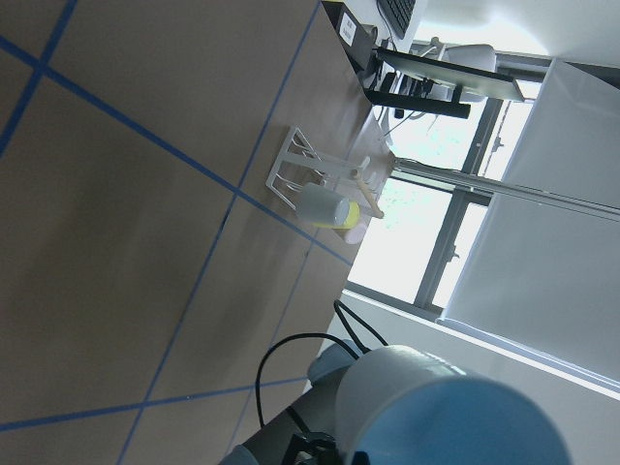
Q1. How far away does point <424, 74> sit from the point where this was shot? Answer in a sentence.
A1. It's 1.160 m away.

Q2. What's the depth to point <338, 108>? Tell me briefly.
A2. Roughly 1.056 m.

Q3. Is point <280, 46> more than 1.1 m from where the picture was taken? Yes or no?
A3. no

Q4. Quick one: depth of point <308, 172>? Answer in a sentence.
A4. Its depth is about 1.017 m.

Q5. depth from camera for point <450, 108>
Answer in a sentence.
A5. The depth is 1.255 m.

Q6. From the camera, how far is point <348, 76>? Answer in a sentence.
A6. Point <348, 76> sits about 1.046 m away.

